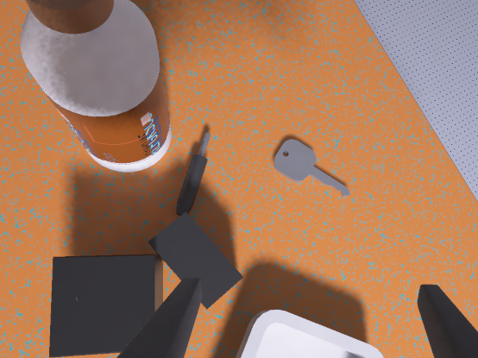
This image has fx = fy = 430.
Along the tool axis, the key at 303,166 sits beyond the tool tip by 16.1cm.
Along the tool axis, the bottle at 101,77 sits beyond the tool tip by 6.2cm.
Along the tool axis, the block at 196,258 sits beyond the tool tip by 8.2cm.
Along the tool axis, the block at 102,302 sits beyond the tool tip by 4.8cm.
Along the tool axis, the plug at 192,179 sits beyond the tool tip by 13.3cm.
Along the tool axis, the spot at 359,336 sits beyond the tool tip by 10.0cm.
